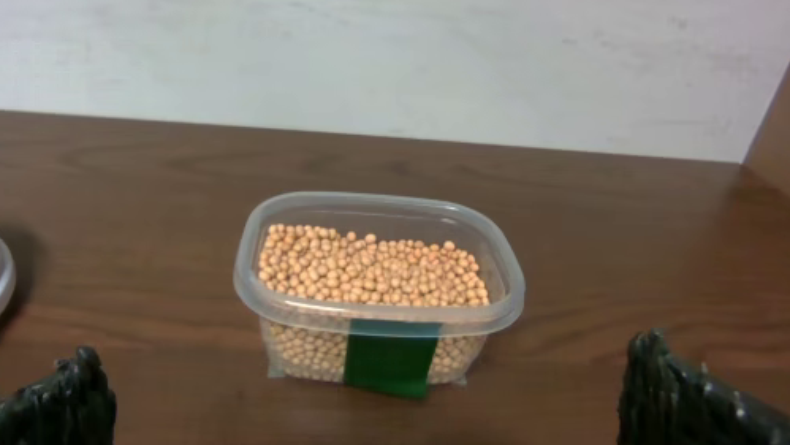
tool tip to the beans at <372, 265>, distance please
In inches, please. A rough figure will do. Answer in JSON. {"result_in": 9}
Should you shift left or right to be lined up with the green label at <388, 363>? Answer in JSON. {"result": "right"}
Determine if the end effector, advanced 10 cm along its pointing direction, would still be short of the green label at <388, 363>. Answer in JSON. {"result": true}
